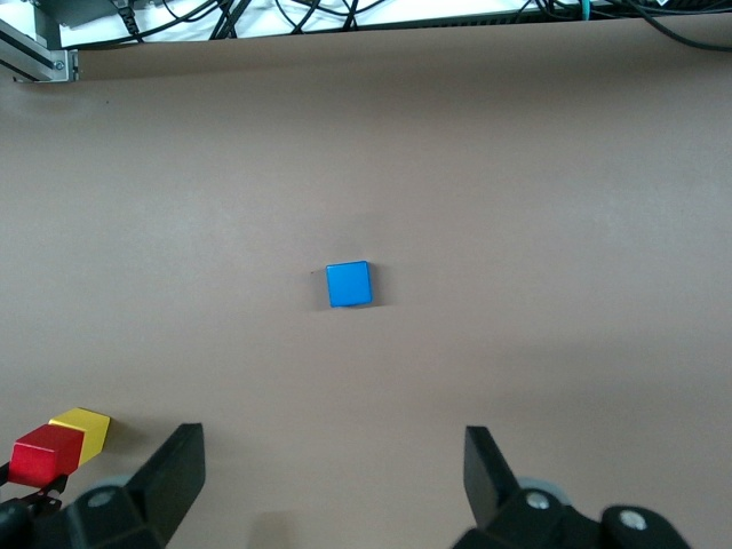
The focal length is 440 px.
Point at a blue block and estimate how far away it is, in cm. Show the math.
Pixel: (349, 285)
Endpoints: (347, 262), (352, 307)
Size in pixels = sqrt((352 - 347)**2 + (307 - 262)**2) = 45 px
True size ~ 5.4 cm
Distance = focal length * true size / size in pixels = 440 * 5.4 / 45 = 52.8 cm
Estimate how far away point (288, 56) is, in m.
0.57
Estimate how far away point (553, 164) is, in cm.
55.8
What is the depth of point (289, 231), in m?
0.57
